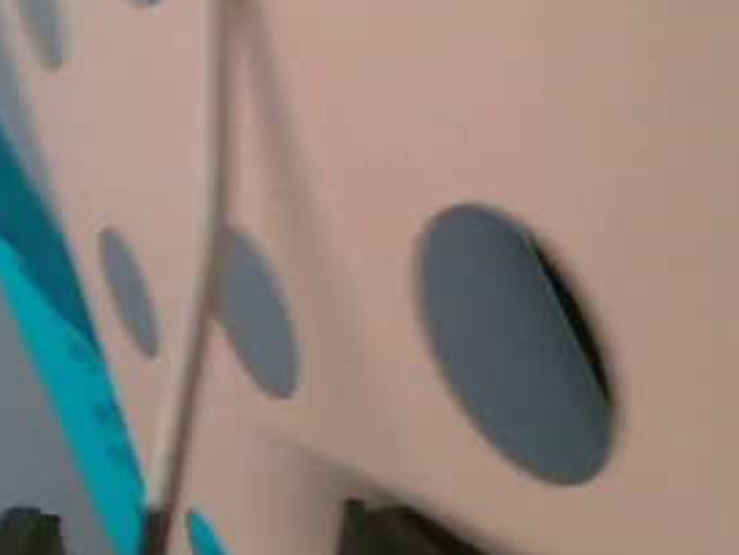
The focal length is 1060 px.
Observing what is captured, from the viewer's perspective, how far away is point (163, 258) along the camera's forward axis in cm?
12.4

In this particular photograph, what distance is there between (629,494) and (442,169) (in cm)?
2.3

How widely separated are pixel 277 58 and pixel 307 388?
3.3 centimetres

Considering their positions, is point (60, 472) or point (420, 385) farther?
point (60, 472)

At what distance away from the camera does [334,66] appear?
0.08 metres

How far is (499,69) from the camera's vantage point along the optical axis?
0.06 m

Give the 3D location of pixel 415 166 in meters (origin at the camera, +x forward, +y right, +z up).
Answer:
(0.074, 0.003, 0.008)

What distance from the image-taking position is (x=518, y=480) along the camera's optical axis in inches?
3.02

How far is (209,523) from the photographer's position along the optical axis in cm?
14.6

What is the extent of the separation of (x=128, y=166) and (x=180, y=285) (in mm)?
16

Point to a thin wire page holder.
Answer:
[193,328]

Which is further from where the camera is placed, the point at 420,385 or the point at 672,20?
the point at 420,385

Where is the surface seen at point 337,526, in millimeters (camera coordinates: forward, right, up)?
(107, -4, -24)

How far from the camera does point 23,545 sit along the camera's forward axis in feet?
0.26

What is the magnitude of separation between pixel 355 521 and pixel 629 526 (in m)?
0.03

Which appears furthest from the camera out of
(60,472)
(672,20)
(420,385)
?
(60,472)

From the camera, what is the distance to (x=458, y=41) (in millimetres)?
65

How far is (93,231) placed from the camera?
14.6 centimetres
